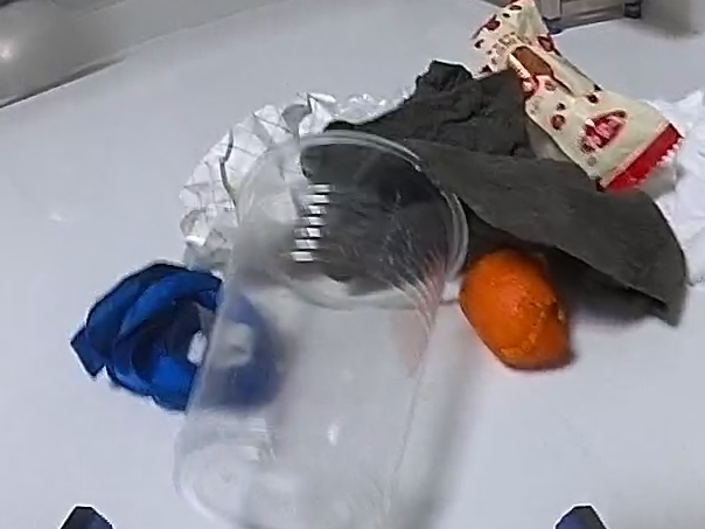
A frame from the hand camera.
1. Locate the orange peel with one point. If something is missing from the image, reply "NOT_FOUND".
<514, 310>
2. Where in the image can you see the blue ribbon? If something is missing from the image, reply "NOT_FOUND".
<145, 327>
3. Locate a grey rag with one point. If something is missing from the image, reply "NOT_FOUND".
<552, 210>
